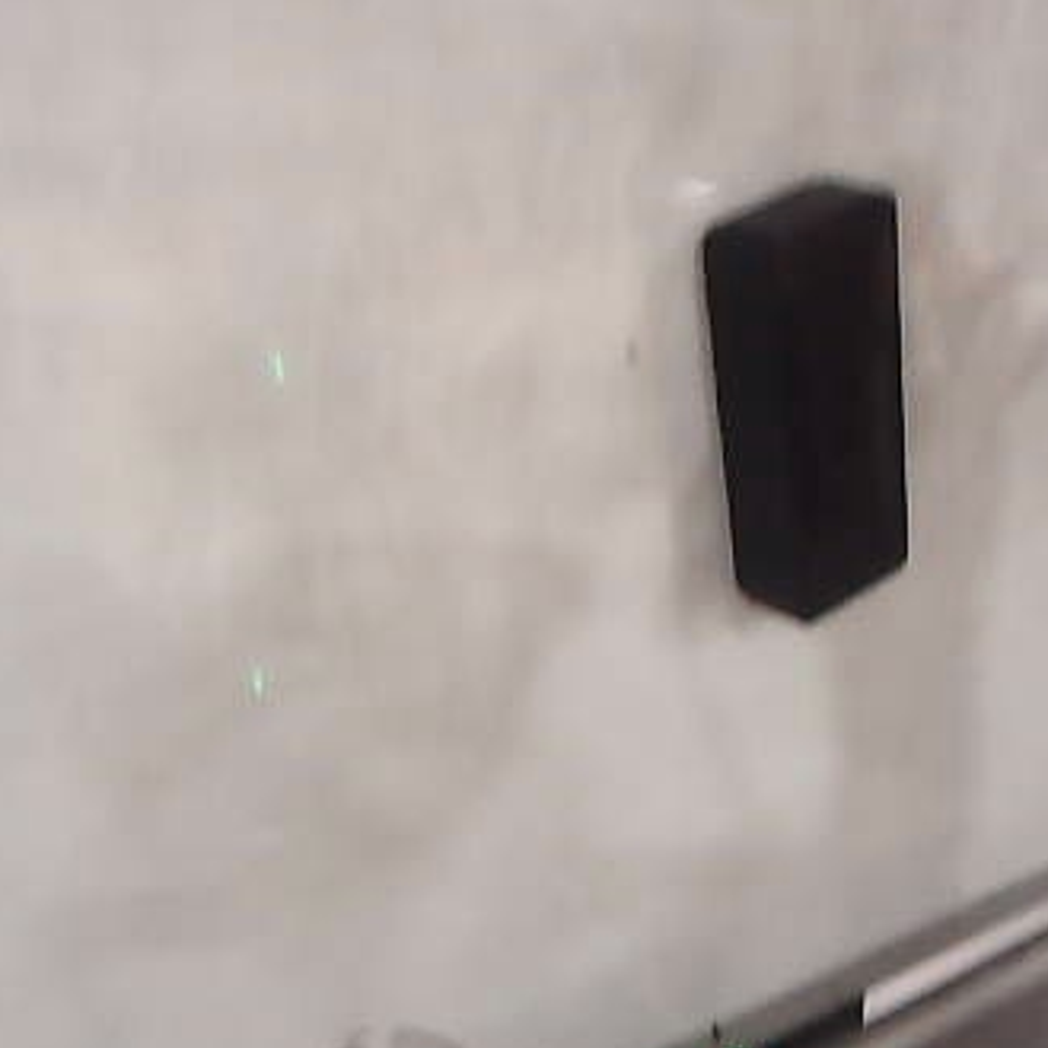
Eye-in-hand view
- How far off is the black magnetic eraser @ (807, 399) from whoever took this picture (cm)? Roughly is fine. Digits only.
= 41
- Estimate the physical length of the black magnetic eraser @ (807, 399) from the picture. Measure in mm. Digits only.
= 134
